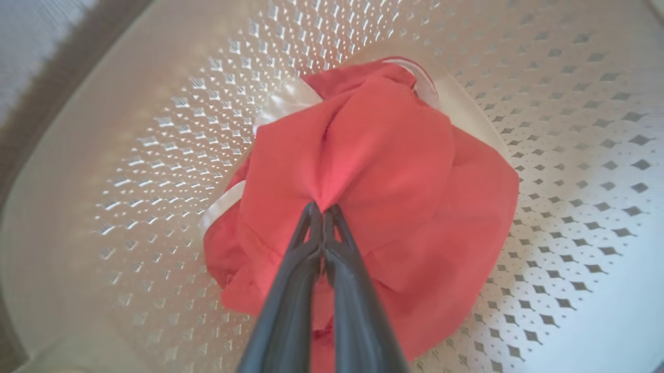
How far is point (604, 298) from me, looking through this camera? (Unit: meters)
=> 0.125 m
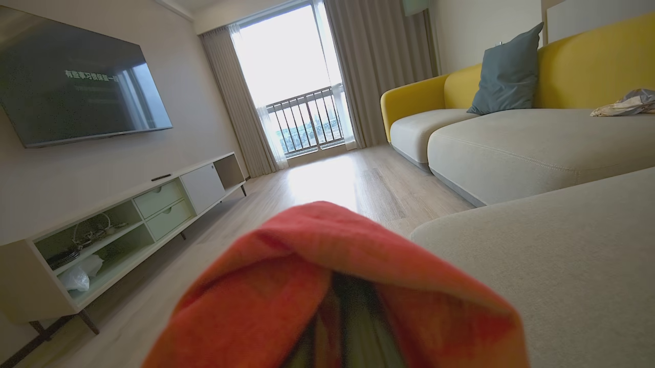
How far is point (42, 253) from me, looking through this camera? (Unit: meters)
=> 1.047 m
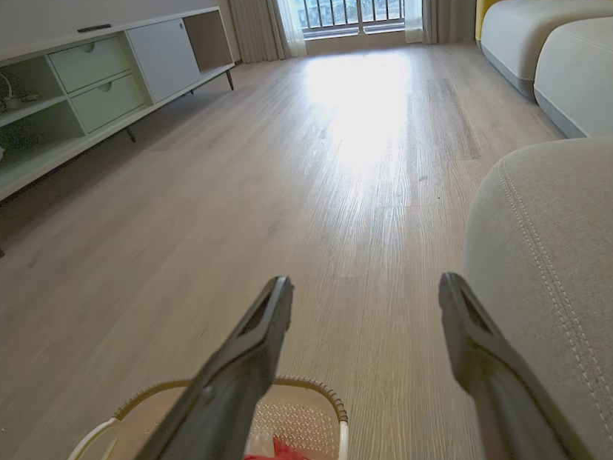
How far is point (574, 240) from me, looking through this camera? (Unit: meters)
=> 0.284 m
